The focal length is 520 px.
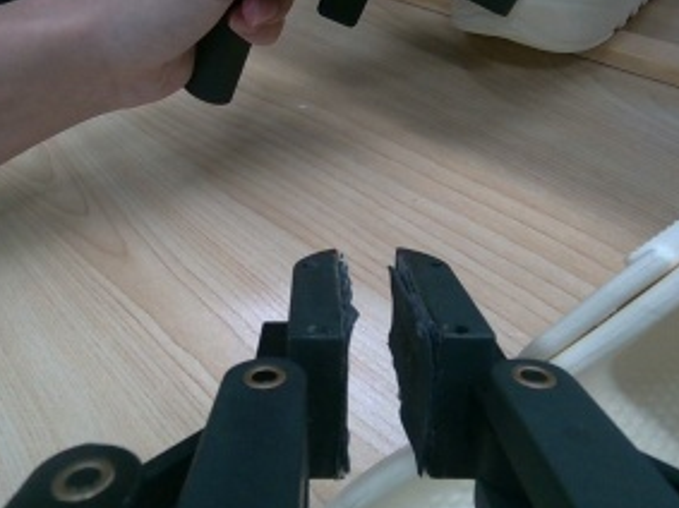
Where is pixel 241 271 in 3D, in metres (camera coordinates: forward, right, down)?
(0.219, -0.042, 0.008)

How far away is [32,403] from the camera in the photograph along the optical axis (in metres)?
0.189

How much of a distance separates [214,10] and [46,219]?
0.130 m

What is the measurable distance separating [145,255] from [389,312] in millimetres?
113

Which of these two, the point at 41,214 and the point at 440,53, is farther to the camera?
the point at 440,53

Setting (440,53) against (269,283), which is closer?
(269,283)

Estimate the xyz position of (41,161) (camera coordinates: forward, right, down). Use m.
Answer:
(0.283, -0.164, -0.051)

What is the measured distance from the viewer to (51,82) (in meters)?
0.219

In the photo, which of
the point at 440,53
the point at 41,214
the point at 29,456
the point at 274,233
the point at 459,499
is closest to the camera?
the point at 459,499

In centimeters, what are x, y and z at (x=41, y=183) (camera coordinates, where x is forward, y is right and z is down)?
(27.1, -15.8, -3.7)

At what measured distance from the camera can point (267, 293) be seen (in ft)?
0.690

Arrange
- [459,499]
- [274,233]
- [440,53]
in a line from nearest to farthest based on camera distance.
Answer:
[459,499]
[274,233]
[440,53]

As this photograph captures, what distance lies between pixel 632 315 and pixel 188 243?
17.9cm

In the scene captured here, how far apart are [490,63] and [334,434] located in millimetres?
268

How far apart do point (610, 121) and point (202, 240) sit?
0.661 ft

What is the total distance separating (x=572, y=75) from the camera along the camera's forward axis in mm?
281

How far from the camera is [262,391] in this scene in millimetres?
68

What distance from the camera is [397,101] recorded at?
28.2 centimetres

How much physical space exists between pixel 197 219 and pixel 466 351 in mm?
188

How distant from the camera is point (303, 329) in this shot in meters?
0.079

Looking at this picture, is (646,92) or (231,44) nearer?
(231,44)

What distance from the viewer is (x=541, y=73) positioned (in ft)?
0.934

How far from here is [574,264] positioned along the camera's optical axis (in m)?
0.205
